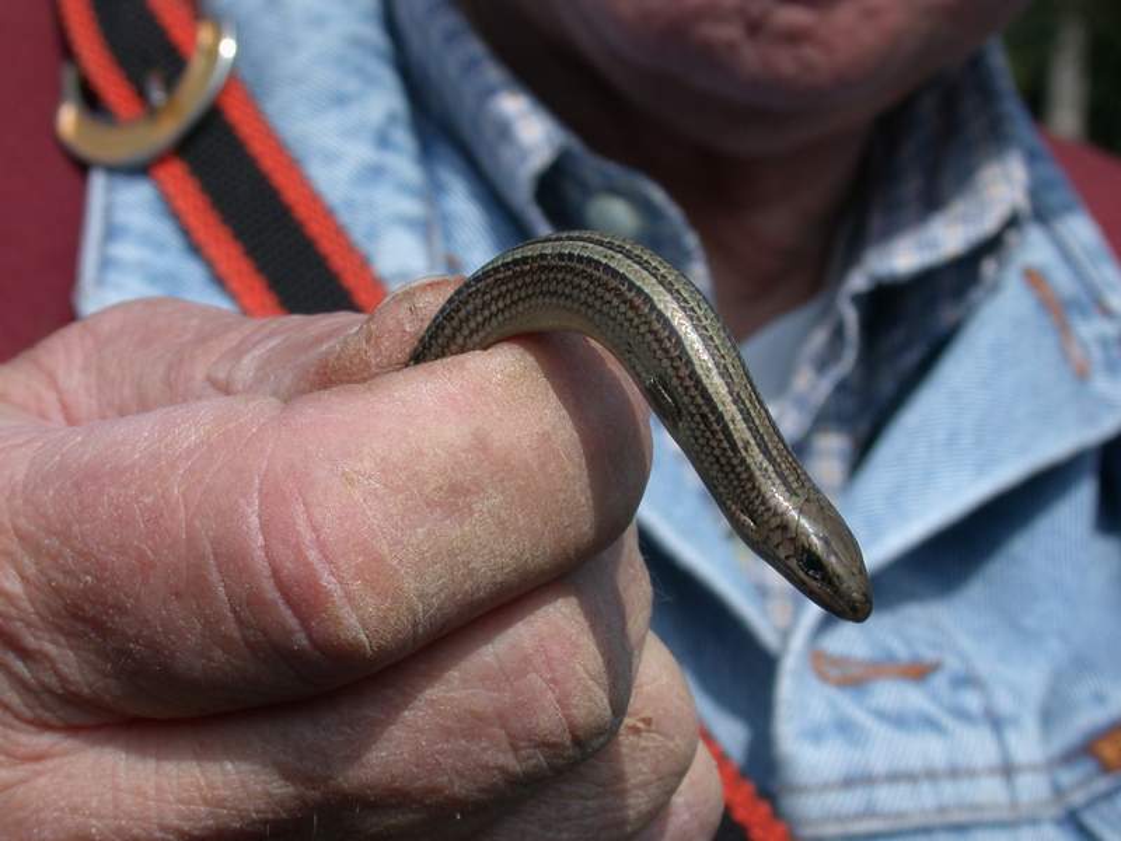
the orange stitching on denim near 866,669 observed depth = 15.0 in
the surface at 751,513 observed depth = 11.2 in
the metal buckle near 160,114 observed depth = 13.6 in
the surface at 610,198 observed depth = 15.9 in
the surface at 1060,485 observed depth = 16.0 in
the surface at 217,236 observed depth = 13.4 in
